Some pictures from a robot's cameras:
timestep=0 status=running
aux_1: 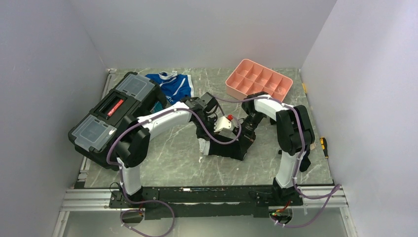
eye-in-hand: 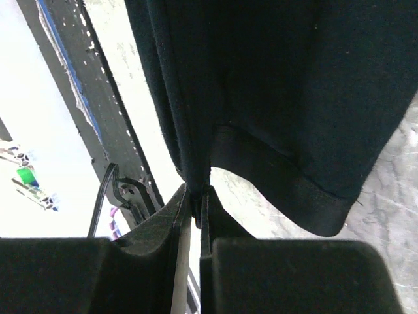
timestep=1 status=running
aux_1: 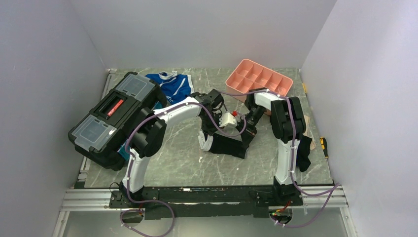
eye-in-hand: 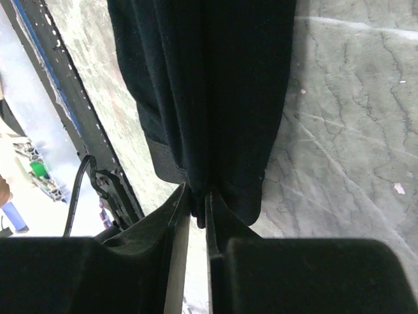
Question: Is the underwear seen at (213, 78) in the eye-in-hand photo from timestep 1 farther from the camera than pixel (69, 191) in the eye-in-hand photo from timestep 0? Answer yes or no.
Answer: no

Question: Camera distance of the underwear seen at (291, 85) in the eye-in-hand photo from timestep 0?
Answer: approx. 13.4 cm

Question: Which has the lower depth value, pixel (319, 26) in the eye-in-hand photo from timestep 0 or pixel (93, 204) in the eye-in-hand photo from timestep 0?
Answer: pixel (319, 26) in the eye-in-hand photo from timestep 0

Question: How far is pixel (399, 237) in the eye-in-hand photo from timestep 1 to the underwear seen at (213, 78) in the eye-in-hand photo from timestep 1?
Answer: approx. 9.7 cm

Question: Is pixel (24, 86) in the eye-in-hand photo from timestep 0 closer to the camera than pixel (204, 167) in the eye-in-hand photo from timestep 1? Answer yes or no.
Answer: no

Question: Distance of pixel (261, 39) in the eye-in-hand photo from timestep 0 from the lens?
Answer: approx. 13.5 cm

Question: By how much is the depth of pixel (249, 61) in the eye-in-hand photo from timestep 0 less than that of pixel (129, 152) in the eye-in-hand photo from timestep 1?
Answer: 11.8 cm

